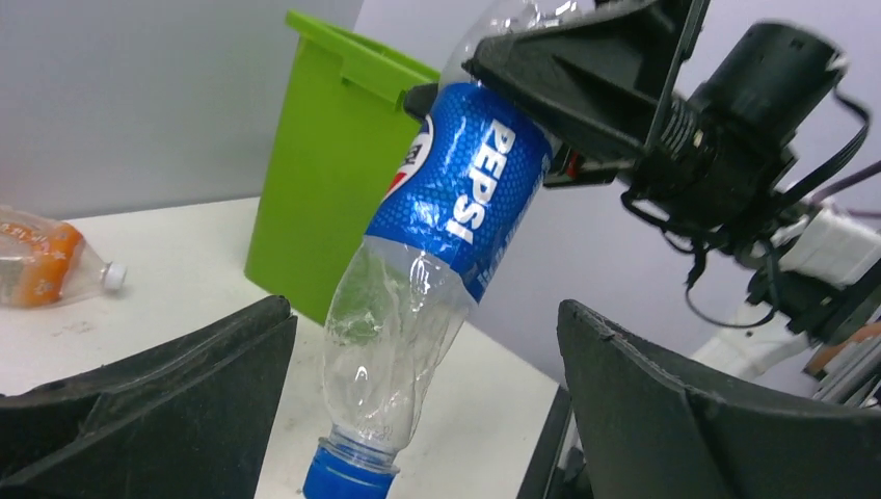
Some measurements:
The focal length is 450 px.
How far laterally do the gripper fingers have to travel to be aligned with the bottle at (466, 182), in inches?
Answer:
About 0.6 inches right.
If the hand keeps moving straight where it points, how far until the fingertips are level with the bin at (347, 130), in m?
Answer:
The bin at (347, 130): 0.382 metres.
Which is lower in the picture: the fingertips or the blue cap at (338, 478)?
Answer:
The blue cap at (338, 478) is lower in the picture.
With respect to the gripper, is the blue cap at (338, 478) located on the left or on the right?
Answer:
Should be left.
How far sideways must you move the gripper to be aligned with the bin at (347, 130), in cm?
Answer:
I'd say 11.0 centimetres left.
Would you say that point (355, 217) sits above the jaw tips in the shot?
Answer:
Yes.
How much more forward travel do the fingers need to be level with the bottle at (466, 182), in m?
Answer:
0.048 metres in the pointing direction.
